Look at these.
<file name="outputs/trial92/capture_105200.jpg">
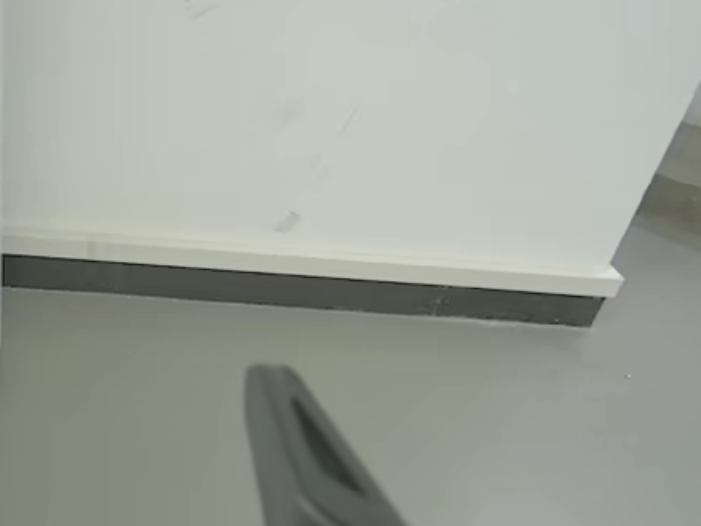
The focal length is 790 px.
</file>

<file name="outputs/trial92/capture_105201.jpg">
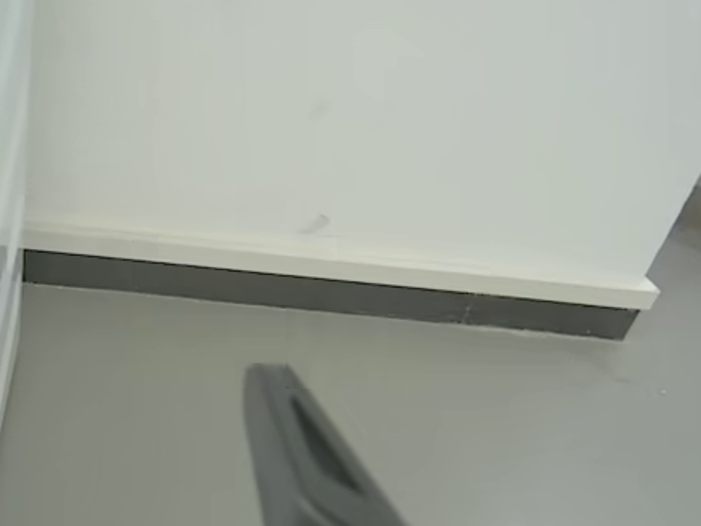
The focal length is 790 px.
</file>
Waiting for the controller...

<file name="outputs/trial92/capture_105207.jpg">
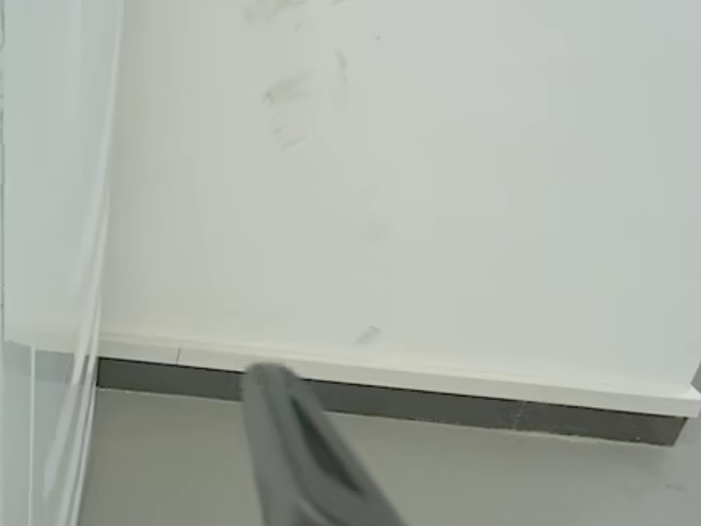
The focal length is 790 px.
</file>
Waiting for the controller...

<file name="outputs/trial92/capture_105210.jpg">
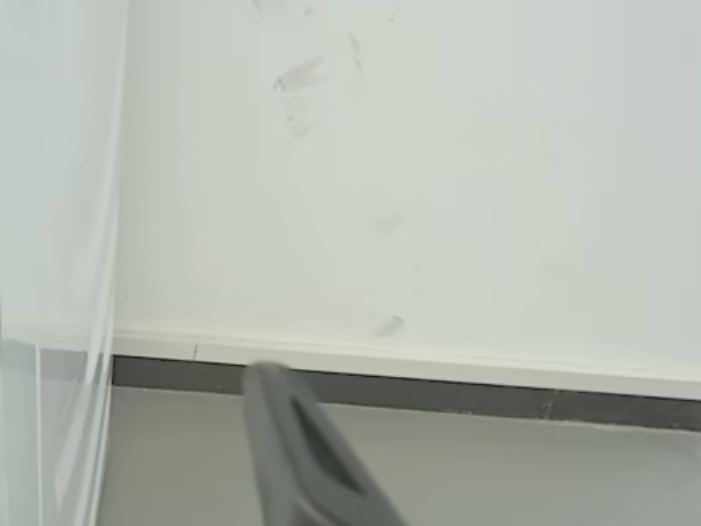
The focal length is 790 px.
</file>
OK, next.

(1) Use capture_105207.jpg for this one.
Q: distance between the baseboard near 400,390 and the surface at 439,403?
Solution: I'd say 5.1 centimetres.
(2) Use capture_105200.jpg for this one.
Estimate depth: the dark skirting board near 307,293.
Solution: Estimated at 95.1 centimetres.
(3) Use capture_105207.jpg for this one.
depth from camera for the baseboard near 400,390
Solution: Its depth is about 99.4 centimetres.
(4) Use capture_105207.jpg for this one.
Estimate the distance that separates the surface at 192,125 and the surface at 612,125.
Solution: I get 40.8 centimetres.
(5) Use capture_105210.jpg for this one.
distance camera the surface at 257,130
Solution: The depth is 82.9 centimetres.
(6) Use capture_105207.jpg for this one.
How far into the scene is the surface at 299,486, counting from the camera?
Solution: Depth: 9.0 centimetres.
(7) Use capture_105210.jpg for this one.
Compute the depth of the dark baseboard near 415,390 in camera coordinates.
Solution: Looks like 97.7 centimetres.
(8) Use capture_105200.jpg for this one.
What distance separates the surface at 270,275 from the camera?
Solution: Approximately 93.0 centimetres.
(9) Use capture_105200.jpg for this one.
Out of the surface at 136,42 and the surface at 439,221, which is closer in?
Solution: Looks like the surface at 136,42.
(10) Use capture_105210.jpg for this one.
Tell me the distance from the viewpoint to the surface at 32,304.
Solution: It's 24.8 centimetres away.
